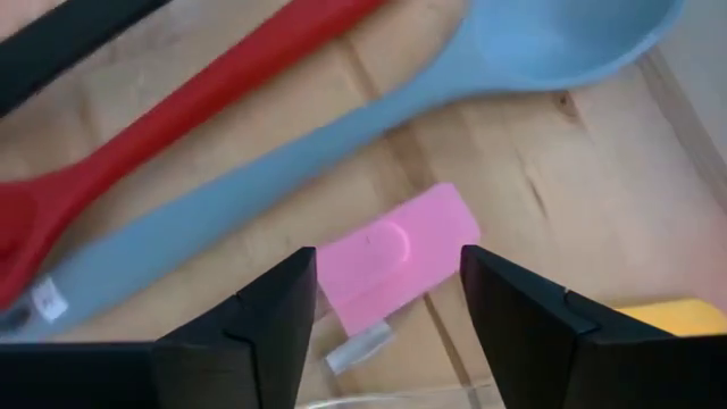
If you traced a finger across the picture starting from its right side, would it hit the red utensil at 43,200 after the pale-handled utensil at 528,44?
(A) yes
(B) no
(A)
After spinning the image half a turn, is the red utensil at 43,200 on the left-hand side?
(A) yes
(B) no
(B)
